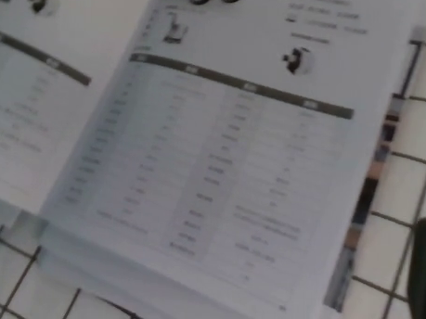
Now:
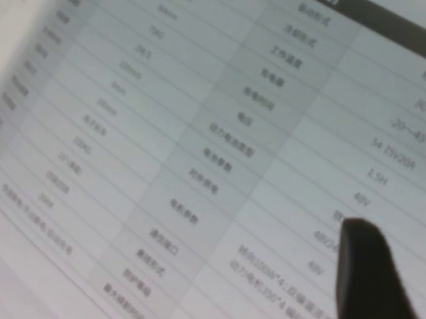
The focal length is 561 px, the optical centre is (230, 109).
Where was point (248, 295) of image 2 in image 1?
[244, 225]
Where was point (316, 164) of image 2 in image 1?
[264, 160]
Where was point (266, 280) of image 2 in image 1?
[251, 216]
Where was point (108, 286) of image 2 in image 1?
[171, 243]
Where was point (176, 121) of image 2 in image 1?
[190, 158]
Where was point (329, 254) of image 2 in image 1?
[278, 196]
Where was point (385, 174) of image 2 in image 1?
[294, 156]
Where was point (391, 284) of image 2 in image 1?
on the gripper
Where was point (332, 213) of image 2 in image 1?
[276, 179]
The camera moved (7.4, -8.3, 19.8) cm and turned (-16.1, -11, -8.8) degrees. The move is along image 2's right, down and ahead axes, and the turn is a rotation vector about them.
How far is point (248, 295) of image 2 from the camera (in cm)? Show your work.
Match in image 1: (244, 225)
Lens distortion: small
Corrected for the turn = (244, 225) rotated by (16.1, 11, 8.8) degrees = (347, 76)
Disparity in y = 76 - 295 = -219 px
Pixels from centre = 76 - 109 = -33 px
Depth = (focal length * move down - pixels from centre * move ahead) / disparity = (561 * (-8.3) - (-33) * 19.8) / (-219) = (-4656.3 - (-653.4)) / (-219) = -4002.9 / (-219) = 18.3 cm
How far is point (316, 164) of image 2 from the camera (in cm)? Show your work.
Match in image 1: (264, 160)
Lens distortion: small
Corrected for the turn = (264, 160) rotated by (16.1, 11, 8.8) degrees = (380, 14)
Disparity in y = 14 - 164 = -150 px
Pixels from centre = 14 - 109 = -95 px
Depth = (focal length * move down - pixels from centre * move ahead) / disparity = (561 * (-8.3) - (-95) * 19.8) / (-150) = (-4656.3 - (-1881)) / (-150) = -2775.3 / (-150) = 18.5 cm
